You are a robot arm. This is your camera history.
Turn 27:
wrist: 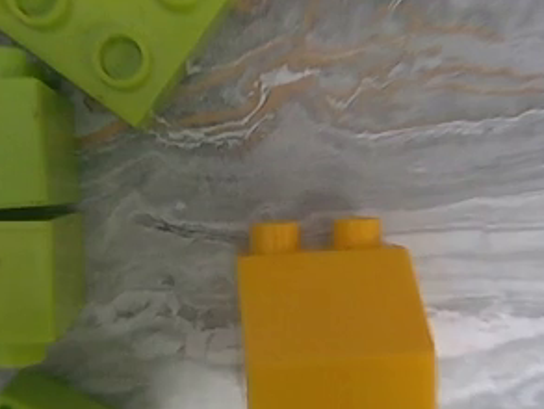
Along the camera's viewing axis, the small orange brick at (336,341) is 11.9 cm out.
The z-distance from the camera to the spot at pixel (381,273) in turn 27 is 12.7 cm.
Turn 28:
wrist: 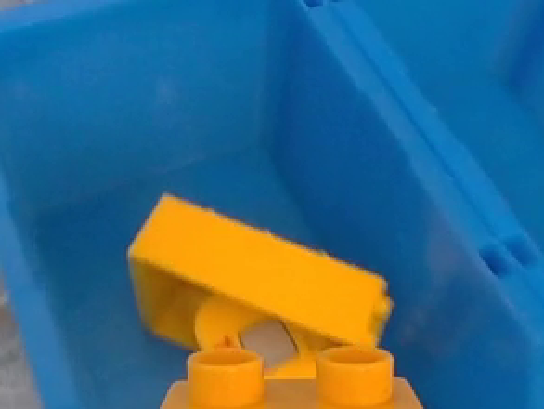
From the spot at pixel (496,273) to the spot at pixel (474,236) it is 1.5 cm.
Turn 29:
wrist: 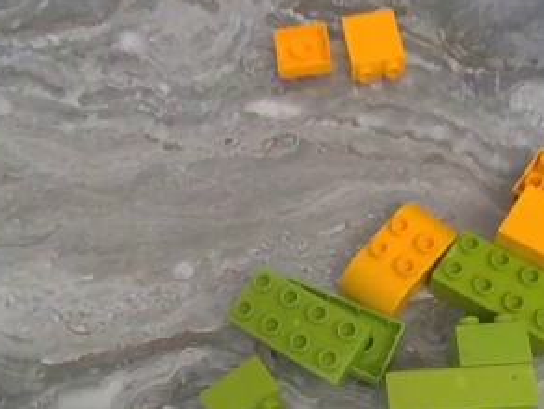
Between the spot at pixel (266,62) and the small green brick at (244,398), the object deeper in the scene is the spot at pixel (266,62).
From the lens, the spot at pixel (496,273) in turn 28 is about 23.6 cm away.
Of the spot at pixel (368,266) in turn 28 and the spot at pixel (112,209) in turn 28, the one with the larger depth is the spot at pixel (112,209) in turn 28.
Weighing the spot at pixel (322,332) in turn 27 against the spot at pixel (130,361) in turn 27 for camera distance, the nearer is the spot at pixel (322,332) in turn 27.
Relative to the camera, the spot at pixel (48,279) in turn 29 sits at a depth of 39.4 cm.
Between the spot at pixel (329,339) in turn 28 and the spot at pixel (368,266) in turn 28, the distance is 4.9 cm.
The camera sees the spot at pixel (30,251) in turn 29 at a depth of 40.4 cm.
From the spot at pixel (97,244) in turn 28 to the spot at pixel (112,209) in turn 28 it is 2.1 cm.
